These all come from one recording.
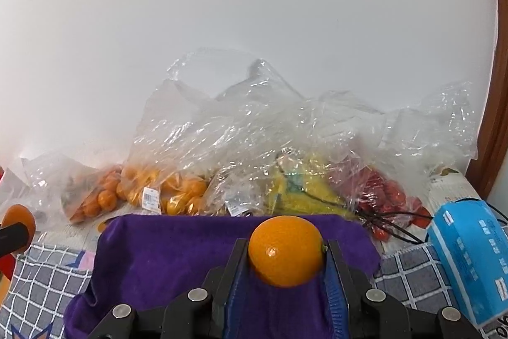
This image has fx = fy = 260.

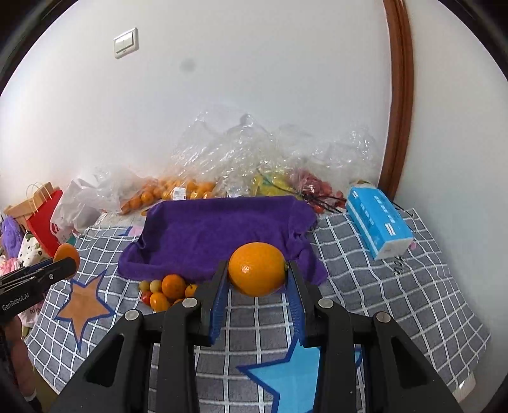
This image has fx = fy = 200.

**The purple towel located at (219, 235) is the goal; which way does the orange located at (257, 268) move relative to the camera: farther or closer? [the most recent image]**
farther

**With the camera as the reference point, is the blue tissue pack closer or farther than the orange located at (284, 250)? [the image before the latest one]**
farther

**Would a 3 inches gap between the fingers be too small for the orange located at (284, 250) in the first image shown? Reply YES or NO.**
NO

